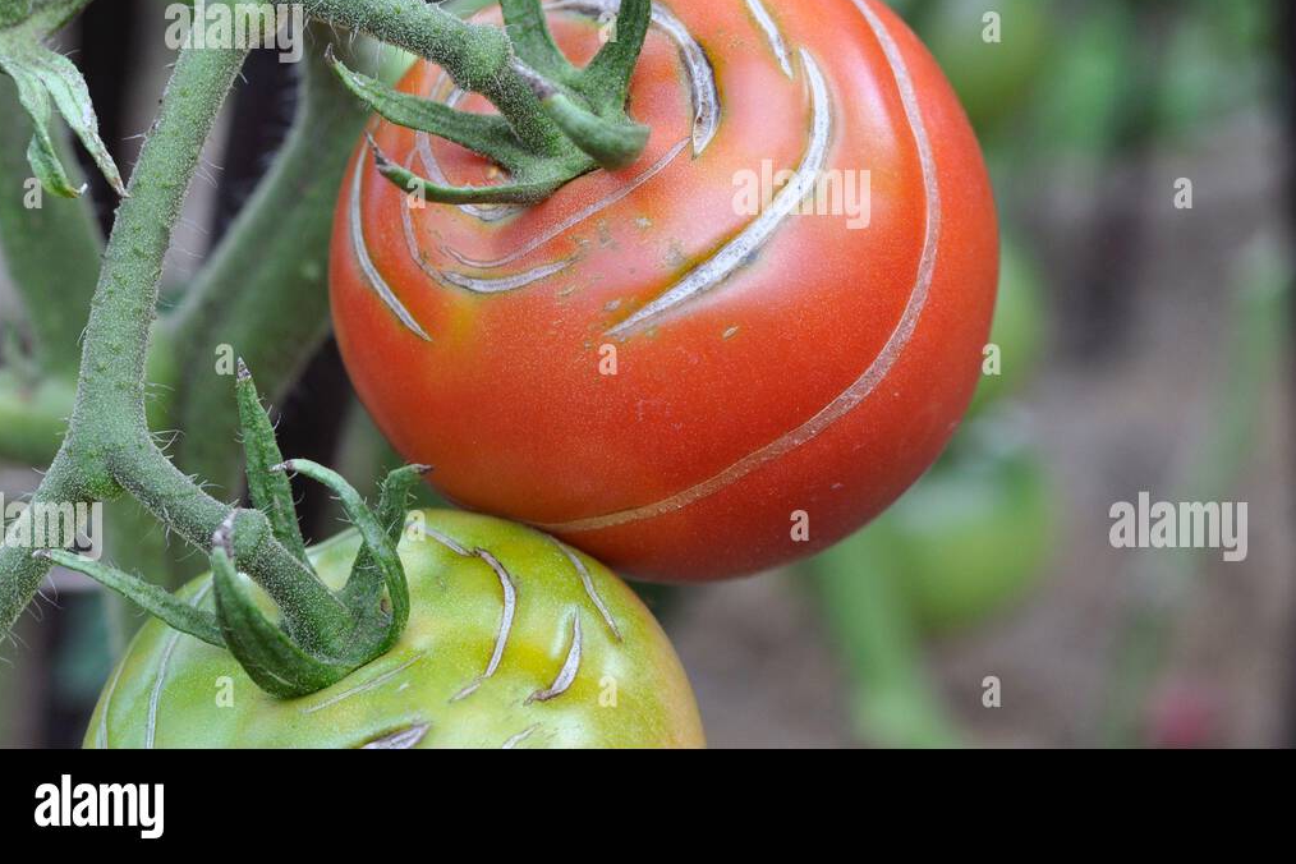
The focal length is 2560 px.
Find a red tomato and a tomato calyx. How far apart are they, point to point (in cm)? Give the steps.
Red tomato: pixel (689, 280), depth ≈ 28.5 cm
Tomato calyx: pixel (529, 61), depth ≈ 28.0 cm
Offset across the image ≈ 2.9 cm
Depth offset = 28.5 - 28.0 = 0.5 cm
Total distance = √(offset across the image² + depth offset²) = √(2.9² + 0.5²) = 2.9 cm
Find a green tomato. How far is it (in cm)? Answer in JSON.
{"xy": [445, 663], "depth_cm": 28.0}
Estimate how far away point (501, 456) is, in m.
0.294
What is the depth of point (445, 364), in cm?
29.3
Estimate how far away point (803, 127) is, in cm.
29.2
